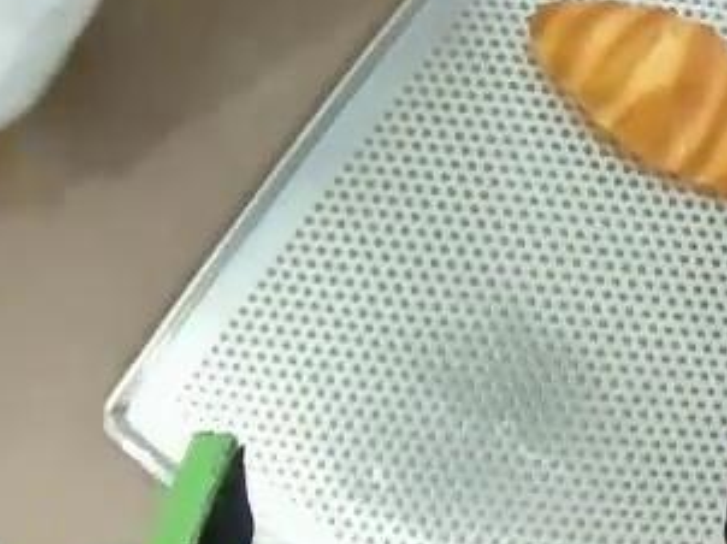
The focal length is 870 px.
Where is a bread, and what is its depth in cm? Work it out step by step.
Pixel: (658, 95)
Opposite edges: (614, 148), (723, 39)
Span in the image = √((723 − 614)² + (148 − 39)²) = 154 px
True span ≈ 7.3 cm
Depth = focal length × true span / span in the image = 870 × 7.3 / 154 = 41.2 cm
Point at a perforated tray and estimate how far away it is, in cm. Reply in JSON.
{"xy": [513, 383], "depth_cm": 41.5}
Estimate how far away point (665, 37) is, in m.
0.385
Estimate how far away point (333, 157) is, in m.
0.428
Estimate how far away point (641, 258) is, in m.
0.420
